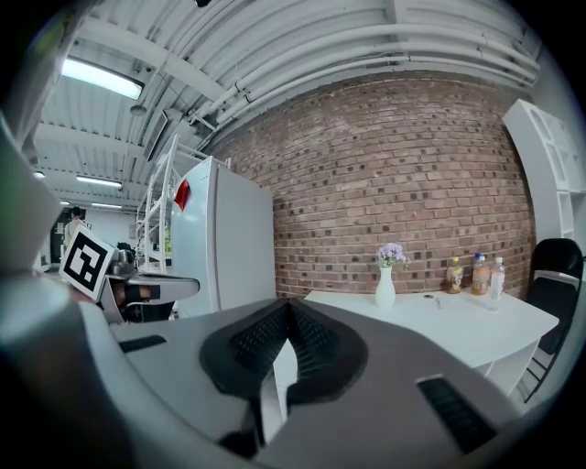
Q1. Would point 192,233 be more than 800 mm from the camera in this shot?
Options: Yes | No
A1. No

Q2. Point 374,268 or point 189,254, farther from camera?
Options: point 374,268 | point 189,254
A2. point 374,268

Q3. How far is point 374,268 from point 385,208?
Options: 222 mm | 633 mm | 375 mm
A3. 375 mm

Q4. Along the viewing direction, how far away is point 254,253?
Options: 460 mm | 825 mm
A4. 825 mm

Q5. What's the distance from my viewpoint to point 385,208?
Options: 509 mm | 1086 mm | 744 mm | 349 mm
A5. 744 mm

Q6. Could you estimate how far point 287,282 is from the camera?
Options: 1038 mm | 1521 mm
A6. 1038 mm

